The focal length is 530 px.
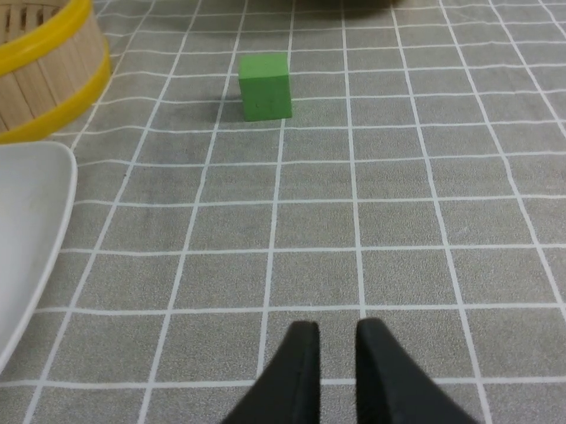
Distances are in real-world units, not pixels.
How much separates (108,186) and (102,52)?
0.152 m

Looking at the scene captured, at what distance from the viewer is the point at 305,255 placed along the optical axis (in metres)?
0.295

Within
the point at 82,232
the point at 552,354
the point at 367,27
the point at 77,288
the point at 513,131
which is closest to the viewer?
the point at 552,354

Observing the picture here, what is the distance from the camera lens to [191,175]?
1.167 feet

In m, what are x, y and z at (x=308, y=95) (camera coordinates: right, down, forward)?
(0.020, -0.092, 0.420)

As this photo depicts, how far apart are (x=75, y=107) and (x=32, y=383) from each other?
23.0 cm

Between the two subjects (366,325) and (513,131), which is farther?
(513,131)

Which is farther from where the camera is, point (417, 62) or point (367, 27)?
point (367, 27)

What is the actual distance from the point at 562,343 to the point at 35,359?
24.6 cm

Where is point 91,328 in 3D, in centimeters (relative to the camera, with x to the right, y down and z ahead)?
(-9.4, 5.8, 26.8)

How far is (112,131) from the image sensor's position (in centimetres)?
39.8

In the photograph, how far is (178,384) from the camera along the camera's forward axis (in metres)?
0.243

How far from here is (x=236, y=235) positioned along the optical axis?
31.1 centimetres

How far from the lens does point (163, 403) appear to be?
23.7 cm

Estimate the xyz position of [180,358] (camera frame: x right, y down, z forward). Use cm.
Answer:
(-4.8, 6.9, 25.3)

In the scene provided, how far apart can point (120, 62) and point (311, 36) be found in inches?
6.74

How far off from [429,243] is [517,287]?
0.051m

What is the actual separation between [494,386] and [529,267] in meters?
0.077

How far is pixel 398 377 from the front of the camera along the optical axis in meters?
0.087

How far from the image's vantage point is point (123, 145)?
15.05 inches

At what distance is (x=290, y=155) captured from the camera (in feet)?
1.196

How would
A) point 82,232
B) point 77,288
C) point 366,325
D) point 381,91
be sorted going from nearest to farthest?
point 366,325 → point 77,288 → point 82,232 → point 381,91

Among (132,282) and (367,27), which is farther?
(367,27)
